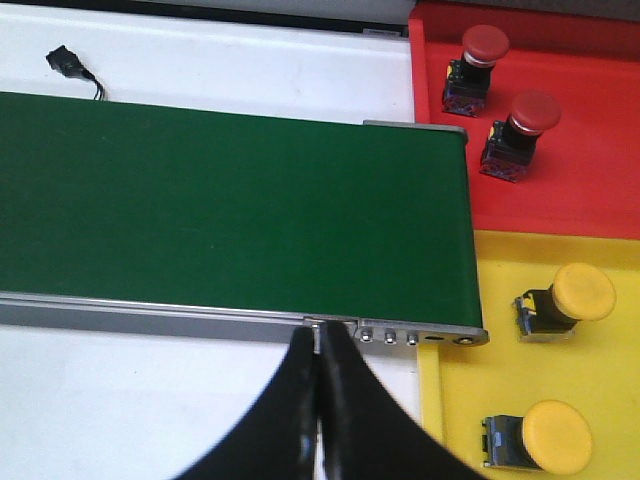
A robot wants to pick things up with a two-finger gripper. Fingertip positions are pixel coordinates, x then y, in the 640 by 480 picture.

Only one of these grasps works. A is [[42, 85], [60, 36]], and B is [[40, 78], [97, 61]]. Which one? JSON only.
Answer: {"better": "B", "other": "slips"}

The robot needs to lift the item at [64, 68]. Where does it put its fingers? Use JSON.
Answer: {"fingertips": [[54, 82], [89, 57]]}

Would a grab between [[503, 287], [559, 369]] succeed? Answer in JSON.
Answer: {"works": false, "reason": "slips"}

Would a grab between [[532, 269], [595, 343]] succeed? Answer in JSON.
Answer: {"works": true}

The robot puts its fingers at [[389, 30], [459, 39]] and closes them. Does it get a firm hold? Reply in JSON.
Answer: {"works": false, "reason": "misses"}

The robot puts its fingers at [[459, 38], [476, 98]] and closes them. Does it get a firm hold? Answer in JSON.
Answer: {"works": true}

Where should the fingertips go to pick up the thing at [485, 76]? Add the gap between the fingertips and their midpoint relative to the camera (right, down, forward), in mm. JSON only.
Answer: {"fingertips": [[442, 56], [507, 79]], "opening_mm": 59, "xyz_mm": [136, -139, 428]}

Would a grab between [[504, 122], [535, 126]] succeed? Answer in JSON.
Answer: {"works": false, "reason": "too_narrow"}

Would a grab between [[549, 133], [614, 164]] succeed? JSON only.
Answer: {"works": false, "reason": "finger_hits_object"}

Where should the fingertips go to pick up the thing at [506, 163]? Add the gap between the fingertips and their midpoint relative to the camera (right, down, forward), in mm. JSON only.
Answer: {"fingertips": [[487, 115], [554, 150]], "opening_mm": 58, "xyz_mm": [164, -77, 399]}

